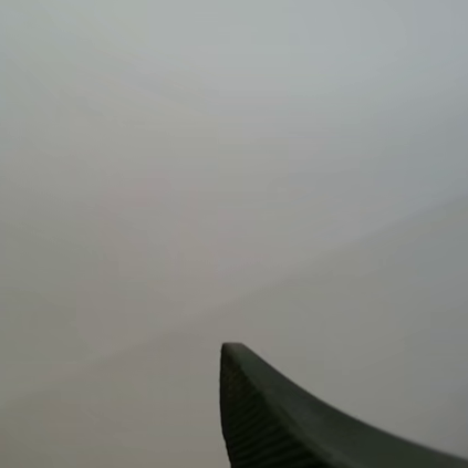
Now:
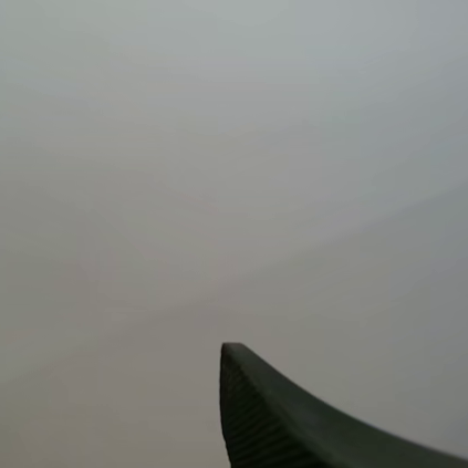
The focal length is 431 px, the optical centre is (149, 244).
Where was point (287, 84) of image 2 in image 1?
[244, 132]
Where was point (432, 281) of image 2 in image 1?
[385, 308]
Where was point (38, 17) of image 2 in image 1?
[15, 73]
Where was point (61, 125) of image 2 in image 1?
[37, 171]
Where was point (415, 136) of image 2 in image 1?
[361, 177]
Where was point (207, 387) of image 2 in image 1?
[182, 416]
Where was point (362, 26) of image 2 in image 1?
[308, 80]
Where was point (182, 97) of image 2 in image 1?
[149, 145]
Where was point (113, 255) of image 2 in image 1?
[88, 291]
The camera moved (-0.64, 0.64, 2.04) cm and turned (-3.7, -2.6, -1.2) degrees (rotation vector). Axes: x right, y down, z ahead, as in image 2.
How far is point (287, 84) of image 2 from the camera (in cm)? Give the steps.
Match in image 1: (244, 132)
Lens distortion: small
Corrected for the turn = (244, 132) rotated by (3.7, 2.6, 1.2) degrees = (269, 103)
Parallax in y = 103 - 84 = 19 px
Pixels from centre = 103 - 244 = -141 px
Depth = (focal length × move down - pixels from centre × move ahead) / parallax = (431 × 0.64 - (-141) × 2.04) / 19 = (275.84 - (-287.64)) / 19 = 563.48 / 19 = 29.7 cm
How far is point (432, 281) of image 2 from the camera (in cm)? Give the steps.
Match in image 1: (385, 308)
Lens distortion: small
Corrected for the turn = (385, 308) rotated by (3.7, 2.6, 1.2) degrees = (408, 286)
Parallax in x = 408 - 432 = -24 px
Pixels from centre = 408 - 149 = 259 px
Depth = (focal length × move right - pixels from centre × move ahead) / parallax = (431 × (-0.64) - 259 × 2.04) / (-24) = (-275.84 - 528.36) / (-24) = -804.2 / (-24) = 33.5 cm
